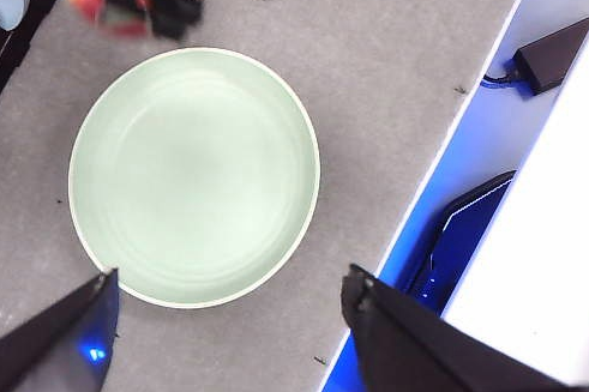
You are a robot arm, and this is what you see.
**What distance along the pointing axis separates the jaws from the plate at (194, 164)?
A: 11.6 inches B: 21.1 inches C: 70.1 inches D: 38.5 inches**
A

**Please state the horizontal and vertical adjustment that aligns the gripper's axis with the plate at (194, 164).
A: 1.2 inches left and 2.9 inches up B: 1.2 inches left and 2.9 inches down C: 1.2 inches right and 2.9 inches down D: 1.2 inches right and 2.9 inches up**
B

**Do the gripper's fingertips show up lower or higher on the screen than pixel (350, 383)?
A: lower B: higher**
B

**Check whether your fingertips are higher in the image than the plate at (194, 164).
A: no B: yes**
A

